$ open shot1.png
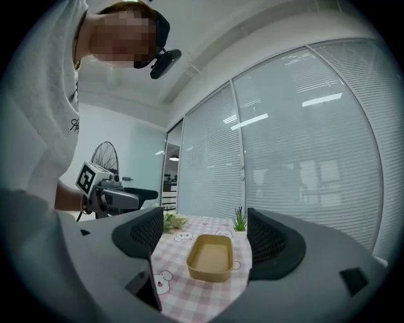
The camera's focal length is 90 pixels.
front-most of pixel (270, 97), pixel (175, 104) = pixel (270, 97)
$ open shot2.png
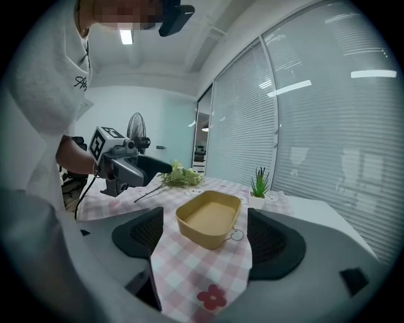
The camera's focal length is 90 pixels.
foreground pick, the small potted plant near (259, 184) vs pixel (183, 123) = small potted plant near (259, 184)
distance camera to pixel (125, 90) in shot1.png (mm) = 1760
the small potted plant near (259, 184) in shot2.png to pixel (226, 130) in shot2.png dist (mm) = 980
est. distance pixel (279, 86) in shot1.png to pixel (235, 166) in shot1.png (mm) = 879
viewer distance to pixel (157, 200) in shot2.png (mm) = 284
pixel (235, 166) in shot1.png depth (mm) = 846
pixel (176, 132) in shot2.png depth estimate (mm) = 2157
